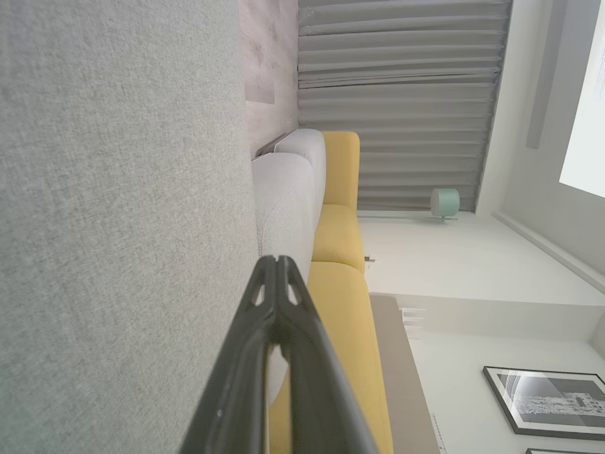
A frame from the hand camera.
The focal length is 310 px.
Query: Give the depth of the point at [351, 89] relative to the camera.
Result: 3.42m
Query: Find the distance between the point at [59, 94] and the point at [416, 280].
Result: 2.34m
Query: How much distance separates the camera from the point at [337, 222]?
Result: 2.43m
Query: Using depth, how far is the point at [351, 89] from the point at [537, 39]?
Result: 1.77m
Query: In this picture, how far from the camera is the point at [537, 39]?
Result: 3.09m
